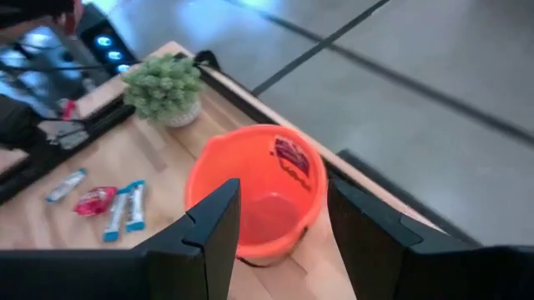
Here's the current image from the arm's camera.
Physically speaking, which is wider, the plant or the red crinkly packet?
plant

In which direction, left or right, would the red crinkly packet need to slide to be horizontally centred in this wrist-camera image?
right

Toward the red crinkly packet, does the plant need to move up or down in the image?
down

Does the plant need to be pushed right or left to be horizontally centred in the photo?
right

